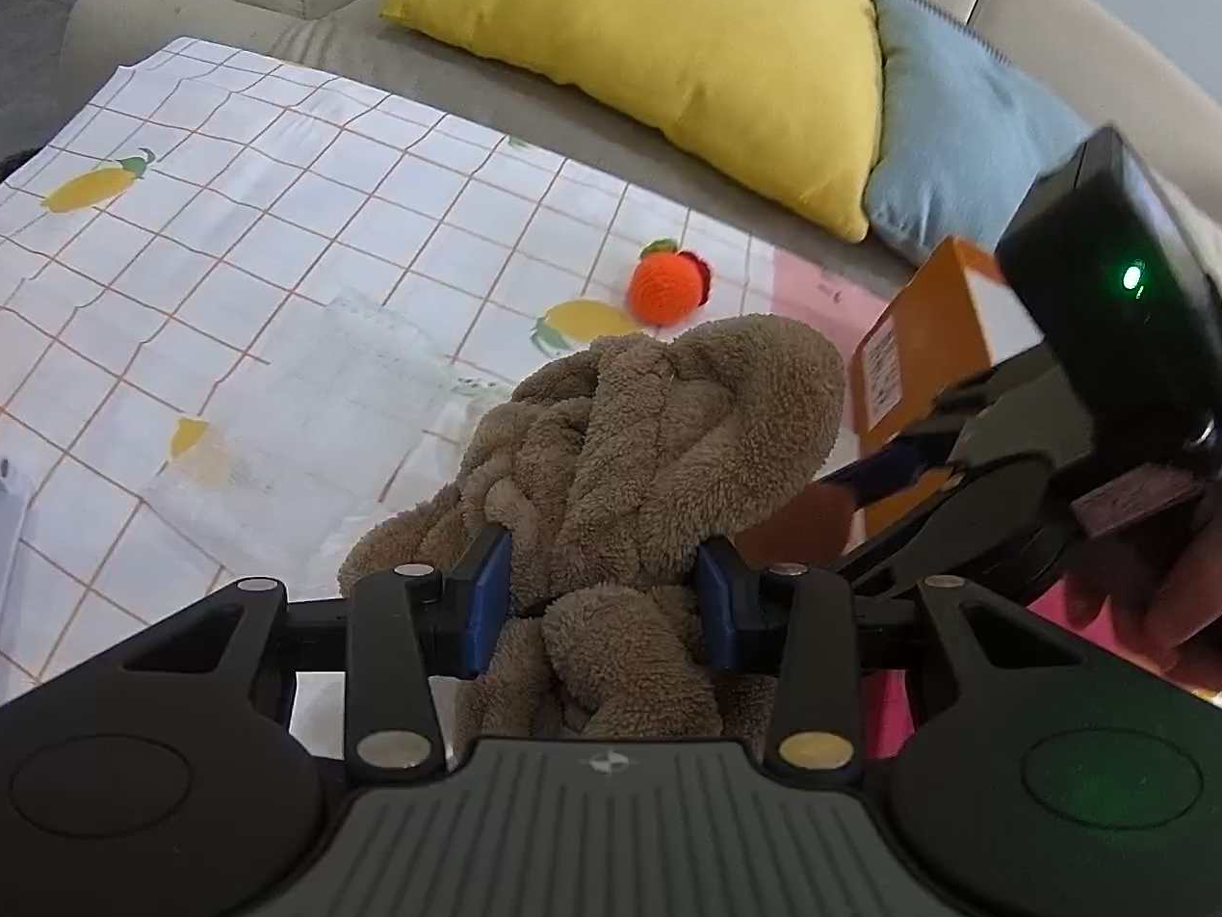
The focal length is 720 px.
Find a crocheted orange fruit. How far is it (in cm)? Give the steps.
Position in the image: (671, 285)
Opposite edges: (636, 266), (698, 307)
Span in pixels = sqrt((698 - 636)**2 + (307 - 266)**2) = 74 px
Real span ~ 4.2 cm
Depth = focal length * real span / span in pixels = 720 * 4.2 / 74 = 40.9 cm
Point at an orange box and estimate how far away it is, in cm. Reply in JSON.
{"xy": [954, 320], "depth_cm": 34.1}
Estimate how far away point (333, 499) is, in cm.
29.0
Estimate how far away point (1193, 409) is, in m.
0.12
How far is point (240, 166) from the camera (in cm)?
39.7
